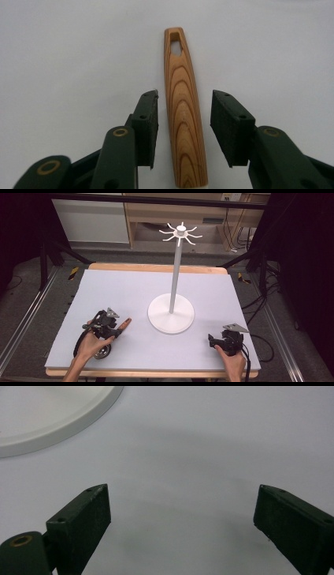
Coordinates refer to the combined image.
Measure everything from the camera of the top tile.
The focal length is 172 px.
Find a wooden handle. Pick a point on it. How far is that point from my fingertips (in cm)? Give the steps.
Where the fingertips would meet: at (181, 105), depth ≈ 11.4 cm
Wooden handle: at (183, 130), depth ≈ 11.3 cm
Ahead = object depth - fingertip depth = 11.3 - 11.4 = -0.1 cm
Right of the fingertips ≈ 0.2 cm
Down from the fingertips ≈ 1.6 cm
Straight-line distance = √(ahead² + right² + down²) = √((-0.1)² + 0.2² + 1.6²) = 1.6 cm
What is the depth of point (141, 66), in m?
0.145
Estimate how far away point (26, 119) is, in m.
0.140
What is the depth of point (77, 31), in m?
0.157
